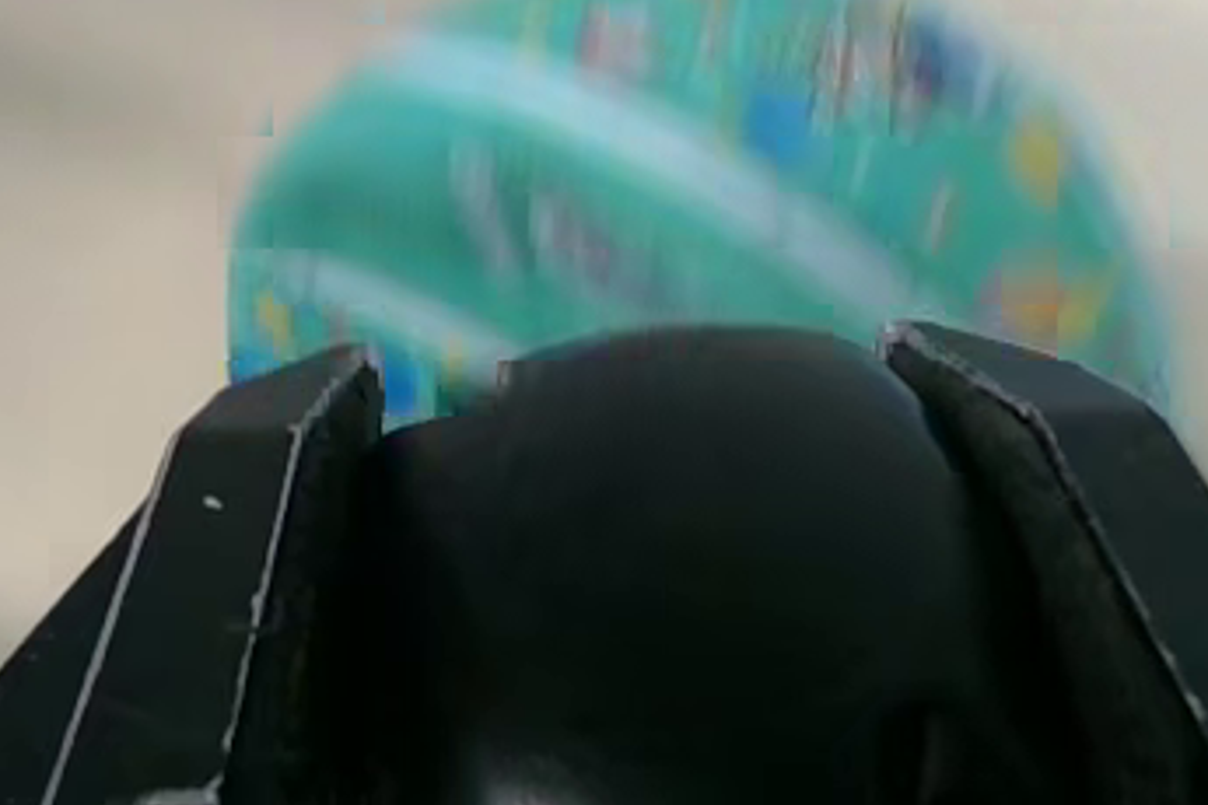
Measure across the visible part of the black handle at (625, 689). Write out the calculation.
True span ≈ 3.4 cm
Edges: (362, 699), (1020, 676)
Span in pixels = √((1020 − 362)² + (699 − 676)²) = 658 px
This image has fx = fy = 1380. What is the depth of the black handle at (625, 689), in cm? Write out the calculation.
Distance from the camera = focal length × true span ÷ span in pixels = 1380 × 3.4 ÷ 658 = 7.1 cm
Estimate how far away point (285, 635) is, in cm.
6.8
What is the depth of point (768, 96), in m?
0.21
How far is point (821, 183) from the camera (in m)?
0.21
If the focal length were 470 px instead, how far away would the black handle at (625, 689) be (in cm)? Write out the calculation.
Distance from the camera = focal length × true span ÷ span in pixels = 470 × 3.4 ÷ 658 = 2.4 cm
